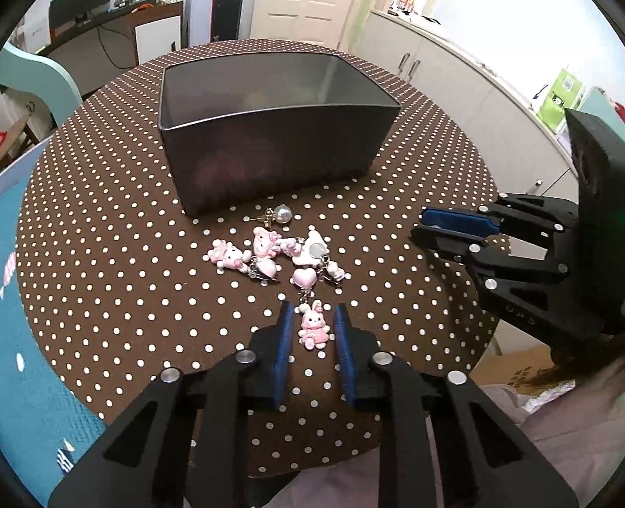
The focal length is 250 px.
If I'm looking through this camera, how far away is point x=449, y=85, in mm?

687

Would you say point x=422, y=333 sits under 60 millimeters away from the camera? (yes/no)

no

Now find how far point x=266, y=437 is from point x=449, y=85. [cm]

110

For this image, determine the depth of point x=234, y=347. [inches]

5

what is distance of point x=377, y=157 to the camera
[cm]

20

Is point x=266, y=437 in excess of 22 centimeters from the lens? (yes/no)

no

